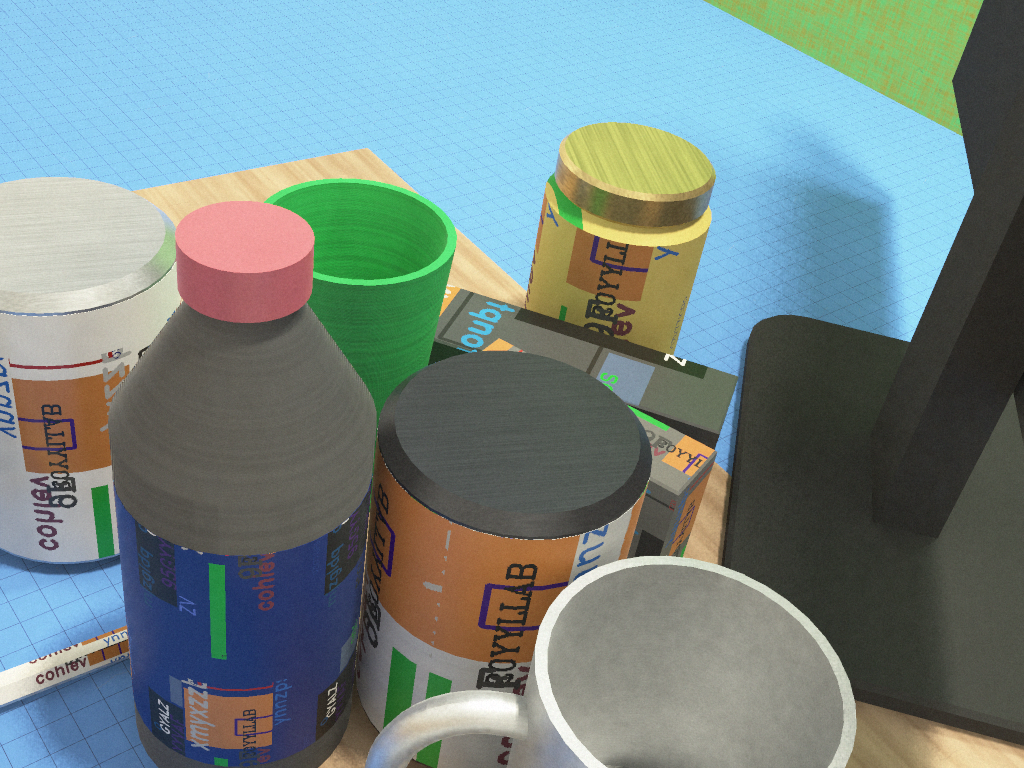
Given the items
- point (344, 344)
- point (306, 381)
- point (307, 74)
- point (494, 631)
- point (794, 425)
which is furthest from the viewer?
point (307, 74)

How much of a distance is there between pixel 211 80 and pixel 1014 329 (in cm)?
49.0

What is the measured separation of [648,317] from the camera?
0.47 meters

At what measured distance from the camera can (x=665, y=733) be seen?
1.131 ft

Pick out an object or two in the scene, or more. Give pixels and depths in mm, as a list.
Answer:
- bottle (242, 504): 266 mm
- jar (622, 232): 449 mm

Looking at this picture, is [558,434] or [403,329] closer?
[558,434]

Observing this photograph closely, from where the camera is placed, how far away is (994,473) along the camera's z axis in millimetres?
488

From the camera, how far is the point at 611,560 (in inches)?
12.17

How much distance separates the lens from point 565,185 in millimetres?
456

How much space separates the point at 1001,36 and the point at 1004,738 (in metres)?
0.33

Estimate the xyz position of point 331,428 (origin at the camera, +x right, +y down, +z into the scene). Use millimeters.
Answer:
(-42, 10, 275)

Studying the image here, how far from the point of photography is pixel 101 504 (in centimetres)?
37.8

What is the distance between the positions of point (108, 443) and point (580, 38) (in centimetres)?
56.3

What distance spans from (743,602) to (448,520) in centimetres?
8.1

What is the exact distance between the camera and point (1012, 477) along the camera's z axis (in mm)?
487

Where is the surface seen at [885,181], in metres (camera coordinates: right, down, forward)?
(0.228, -0.124, 0.718)

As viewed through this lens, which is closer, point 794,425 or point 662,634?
point 662,634

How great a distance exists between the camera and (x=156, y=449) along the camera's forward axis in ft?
0.87
